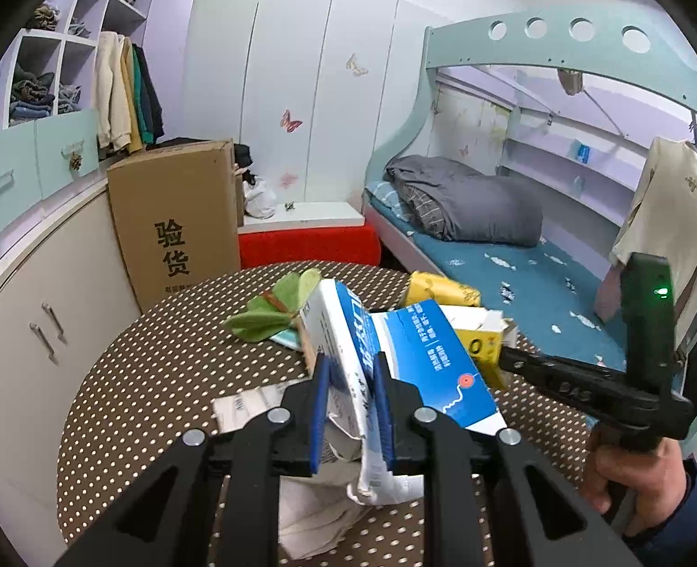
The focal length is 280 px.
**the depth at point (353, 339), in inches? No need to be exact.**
5

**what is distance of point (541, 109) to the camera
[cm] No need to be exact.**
139

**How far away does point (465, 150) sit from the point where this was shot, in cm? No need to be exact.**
175

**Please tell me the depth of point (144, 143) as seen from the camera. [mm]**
798

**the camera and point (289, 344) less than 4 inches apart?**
Nope

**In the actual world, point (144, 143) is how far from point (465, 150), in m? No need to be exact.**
1.97

